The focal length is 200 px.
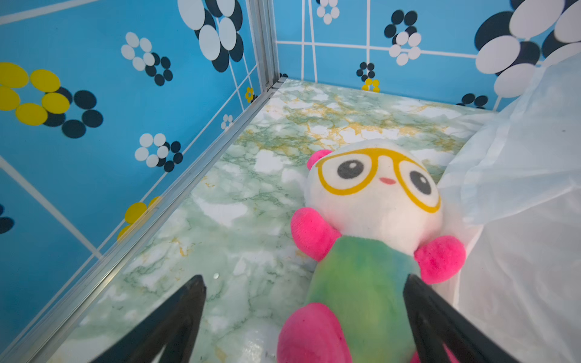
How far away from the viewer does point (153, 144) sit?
0.280 m

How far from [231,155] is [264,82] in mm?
252

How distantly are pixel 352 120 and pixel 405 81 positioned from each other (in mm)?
166

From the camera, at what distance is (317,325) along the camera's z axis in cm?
10.5

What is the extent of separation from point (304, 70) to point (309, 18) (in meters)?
0.095

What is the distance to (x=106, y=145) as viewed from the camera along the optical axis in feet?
0.750

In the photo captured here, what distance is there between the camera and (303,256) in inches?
8.00

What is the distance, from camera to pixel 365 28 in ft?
1.252

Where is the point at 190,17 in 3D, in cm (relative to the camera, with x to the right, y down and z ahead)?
(-15.9, -19.8, 28.7)

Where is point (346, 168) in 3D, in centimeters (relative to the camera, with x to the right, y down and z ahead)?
(3.7, 0.0, 17.7)

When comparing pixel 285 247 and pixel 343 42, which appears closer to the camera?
pixel 285 247

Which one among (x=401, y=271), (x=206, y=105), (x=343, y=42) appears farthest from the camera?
(x=343, y=42)

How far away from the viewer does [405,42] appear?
1.225 feet

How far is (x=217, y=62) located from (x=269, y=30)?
0.144 m

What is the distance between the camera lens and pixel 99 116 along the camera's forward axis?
21.7cm

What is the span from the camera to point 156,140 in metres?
0.282

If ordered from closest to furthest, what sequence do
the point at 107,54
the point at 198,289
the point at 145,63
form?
the point at 198,289 → the point at 107,54 → the point at 145,63

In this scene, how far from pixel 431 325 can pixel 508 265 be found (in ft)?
0.628

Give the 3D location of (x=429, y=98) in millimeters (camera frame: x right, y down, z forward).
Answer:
(258, -132, 418)

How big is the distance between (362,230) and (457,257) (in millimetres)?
70

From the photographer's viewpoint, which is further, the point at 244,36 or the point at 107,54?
the point at 244,36

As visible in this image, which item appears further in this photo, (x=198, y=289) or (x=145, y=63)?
(x=145, y=63)

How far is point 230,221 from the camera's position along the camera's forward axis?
0.754 ft
